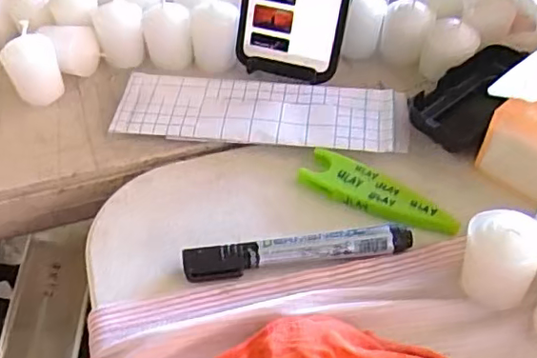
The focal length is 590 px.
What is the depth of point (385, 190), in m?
0.38
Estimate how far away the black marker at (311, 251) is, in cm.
35.0
